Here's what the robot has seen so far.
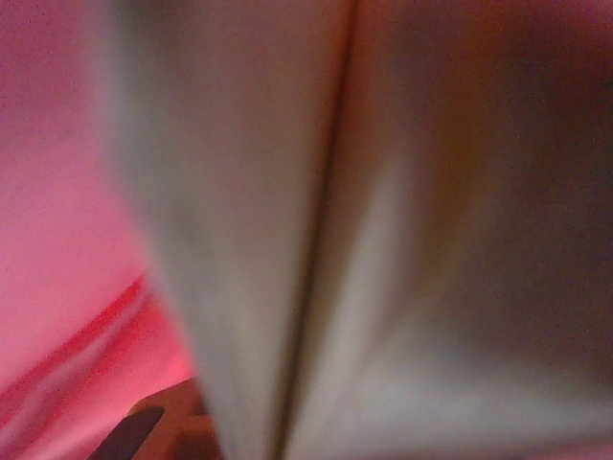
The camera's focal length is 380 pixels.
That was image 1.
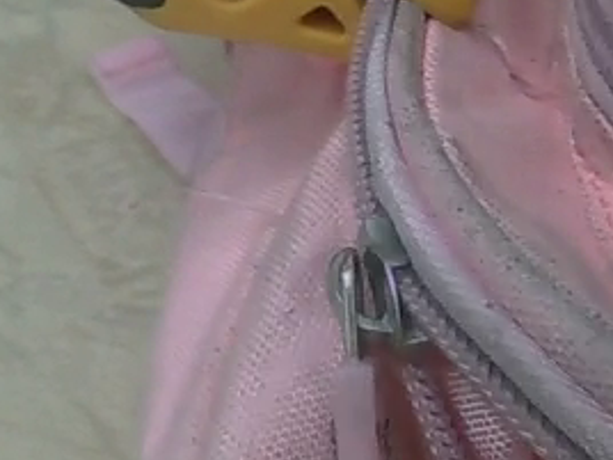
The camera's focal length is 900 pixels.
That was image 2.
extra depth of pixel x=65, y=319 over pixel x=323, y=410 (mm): 119
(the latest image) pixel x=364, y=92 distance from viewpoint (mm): 107
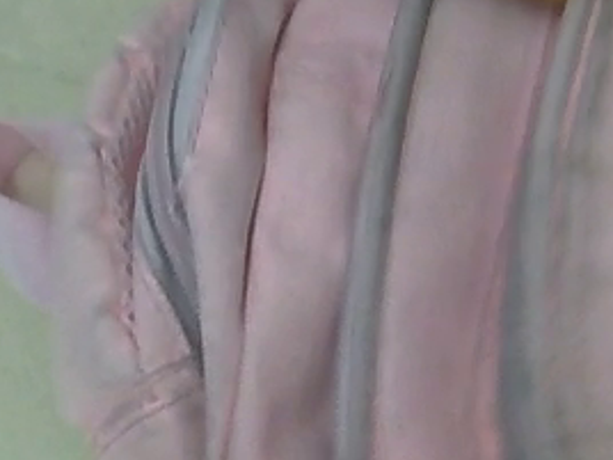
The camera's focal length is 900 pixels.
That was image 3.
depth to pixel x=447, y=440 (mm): 150
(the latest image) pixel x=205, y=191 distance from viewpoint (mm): 170
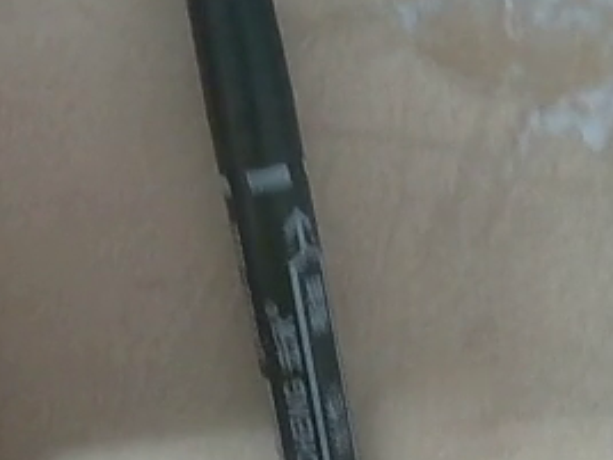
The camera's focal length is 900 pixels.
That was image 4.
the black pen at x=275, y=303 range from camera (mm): 99
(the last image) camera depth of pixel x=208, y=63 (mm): 96
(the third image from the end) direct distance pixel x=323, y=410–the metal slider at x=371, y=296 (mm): 13
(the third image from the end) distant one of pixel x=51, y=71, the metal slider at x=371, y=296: pixel x=51, y=71
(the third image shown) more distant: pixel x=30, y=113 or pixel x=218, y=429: pixel x=30, y=113
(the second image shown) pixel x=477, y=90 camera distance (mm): 111
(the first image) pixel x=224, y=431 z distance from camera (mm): 59
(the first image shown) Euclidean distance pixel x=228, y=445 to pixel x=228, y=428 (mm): 3
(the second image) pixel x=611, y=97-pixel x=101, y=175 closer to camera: pixel x=611, y=97
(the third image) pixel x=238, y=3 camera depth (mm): 189
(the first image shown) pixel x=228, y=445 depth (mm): 60
